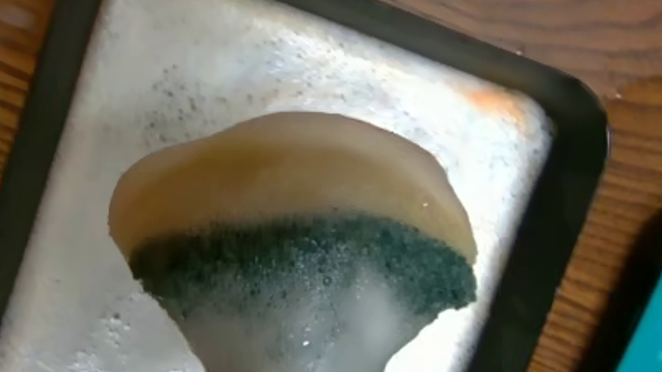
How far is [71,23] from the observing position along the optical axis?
16.3 centimetres

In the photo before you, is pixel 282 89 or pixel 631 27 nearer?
pixel 282 89

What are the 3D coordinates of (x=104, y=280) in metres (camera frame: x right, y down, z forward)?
(-0.083, 0.035, 0.190)

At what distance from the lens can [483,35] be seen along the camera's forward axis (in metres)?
0.218

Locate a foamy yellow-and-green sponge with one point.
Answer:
[297, 247]

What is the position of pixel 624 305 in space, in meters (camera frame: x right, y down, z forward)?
(0.129, 0.052, 0.247)

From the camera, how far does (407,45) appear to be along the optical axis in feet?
0.620

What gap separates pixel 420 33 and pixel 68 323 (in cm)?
16.2

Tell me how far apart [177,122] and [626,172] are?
18.9cm

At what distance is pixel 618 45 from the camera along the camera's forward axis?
0.752 feet

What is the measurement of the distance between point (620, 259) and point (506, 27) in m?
0.113

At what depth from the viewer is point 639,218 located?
242 mm

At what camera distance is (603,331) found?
0.247 meters

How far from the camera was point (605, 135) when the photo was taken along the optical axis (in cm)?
18.7

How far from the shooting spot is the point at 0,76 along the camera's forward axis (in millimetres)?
186

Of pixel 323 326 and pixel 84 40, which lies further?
pixel 84 40

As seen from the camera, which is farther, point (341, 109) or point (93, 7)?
point (341, 109)

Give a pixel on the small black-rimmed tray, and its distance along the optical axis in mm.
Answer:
(58, 83), 166 mm

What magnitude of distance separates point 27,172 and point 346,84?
0.113m
